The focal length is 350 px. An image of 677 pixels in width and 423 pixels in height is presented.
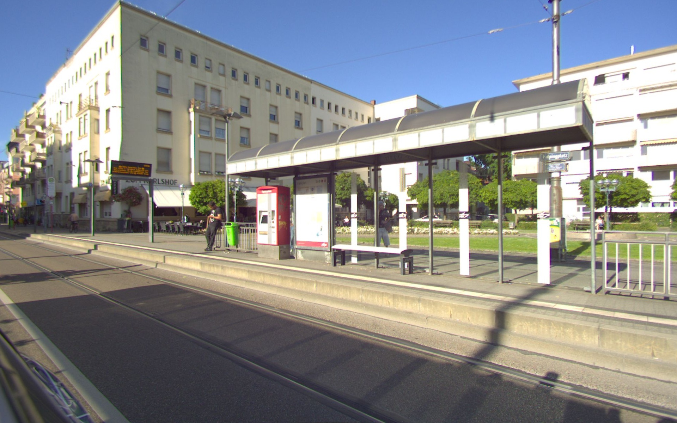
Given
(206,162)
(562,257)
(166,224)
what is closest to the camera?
(562,257)

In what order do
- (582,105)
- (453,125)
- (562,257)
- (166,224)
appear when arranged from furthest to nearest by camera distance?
1. (166,224)
2. (562,257)
3. (453,125)
4. (582,105)

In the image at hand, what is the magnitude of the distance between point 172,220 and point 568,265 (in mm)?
30785

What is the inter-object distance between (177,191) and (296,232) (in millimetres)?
23989

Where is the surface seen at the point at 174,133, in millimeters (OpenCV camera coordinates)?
(-14552, -6835, 32162)

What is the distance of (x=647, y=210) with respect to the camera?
124ft

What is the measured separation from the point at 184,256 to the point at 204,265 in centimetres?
174

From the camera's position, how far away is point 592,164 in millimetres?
5124

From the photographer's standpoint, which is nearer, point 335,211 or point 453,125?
point 453,125

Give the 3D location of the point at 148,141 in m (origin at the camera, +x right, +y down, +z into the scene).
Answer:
(-16.00, -5.74, 30.42)

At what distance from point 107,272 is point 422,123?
8940 millimetres

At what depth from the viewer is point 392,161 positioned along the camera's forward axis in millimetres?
7498

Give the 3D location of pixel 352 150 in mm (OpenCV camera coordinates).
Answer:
(347, -1083, 6559)

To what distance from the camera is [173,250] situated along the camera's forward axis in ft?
39.5

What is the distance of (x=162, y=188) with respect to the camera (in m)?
30.7

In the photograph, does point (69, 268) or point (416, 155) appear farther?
point (69, 268)

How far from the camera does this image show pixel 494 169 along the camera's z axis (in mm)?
71133

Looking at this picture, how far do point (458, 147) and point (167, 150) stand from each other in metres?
31.0

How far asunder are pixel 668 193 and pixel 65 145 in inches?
2596

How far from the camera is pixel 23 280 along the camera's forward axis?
813 cm

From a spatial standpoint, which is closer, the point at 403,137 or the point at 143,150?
the point at 403,137

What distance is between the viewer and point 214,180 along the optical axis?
34238 mm

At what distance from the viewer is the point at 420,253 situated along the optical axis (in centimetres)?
1203
